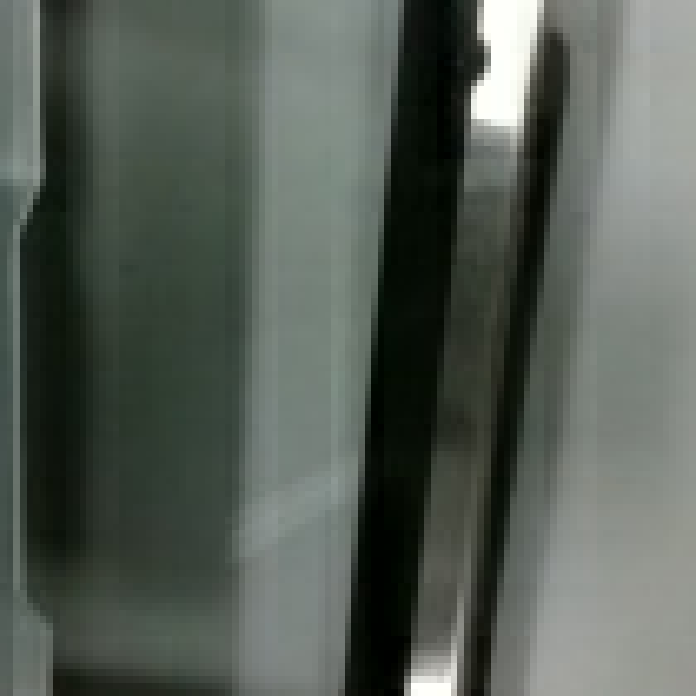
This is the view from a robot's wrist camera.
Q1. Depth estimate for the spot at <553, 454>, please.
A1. The camera is 27.0 cm from the spot at <553, 454>.

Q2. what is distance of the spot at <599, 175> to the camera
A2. About 25.1 cm from the camera.

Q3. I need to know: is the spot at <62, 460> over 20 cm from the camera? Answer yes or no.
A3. yes

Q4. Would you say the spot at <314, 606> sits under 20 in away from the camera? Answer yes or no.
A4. yes

